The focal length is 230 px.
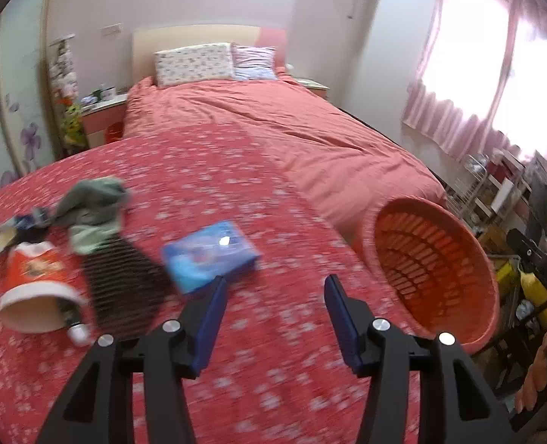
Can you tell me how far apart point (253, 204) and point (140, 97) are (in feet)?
5.014

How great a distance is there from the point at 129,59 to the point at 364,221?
216.9cm

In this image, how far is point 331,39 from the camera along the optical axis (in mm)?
2030

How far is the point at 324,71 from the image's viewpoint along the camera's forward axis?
233.4 cm

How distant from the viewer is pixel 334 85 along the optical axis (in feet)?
8.367

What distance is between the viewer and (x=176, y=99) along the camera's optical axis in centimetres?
124.0

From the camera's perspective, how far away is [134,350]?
0.206 ft

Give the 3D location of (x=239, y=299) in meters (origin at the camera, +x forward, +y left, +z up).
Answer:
(0.182, 0.028, -0.063)

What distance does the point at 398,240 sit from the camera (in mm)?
394

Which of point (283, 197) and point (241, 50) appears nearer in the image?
point (283, 197)

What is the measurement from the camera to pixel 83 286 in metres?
0.155

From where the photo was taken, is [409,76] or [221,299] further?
[409,76]

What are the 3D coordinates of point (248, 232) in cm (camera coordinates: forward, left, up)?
(23.4, 2.5, -1.1)

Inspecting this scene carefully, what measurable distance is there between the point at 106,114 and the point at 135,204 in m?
1.739

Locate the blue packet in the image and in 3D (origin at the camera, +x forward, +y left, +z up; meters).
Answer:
(210, 255), at (0.184, 0.051, -0.027)

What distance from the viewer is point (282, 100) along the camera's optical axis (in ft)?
4.690

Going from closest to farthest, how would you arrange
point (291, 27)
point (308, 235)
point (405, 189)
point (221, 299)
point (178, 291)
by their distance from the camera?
point (221, 299) < point (178, 291) < point (308, 235) < point (405, 189) < point (291, 27)

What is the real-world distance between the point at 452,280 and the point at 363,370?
0.409m
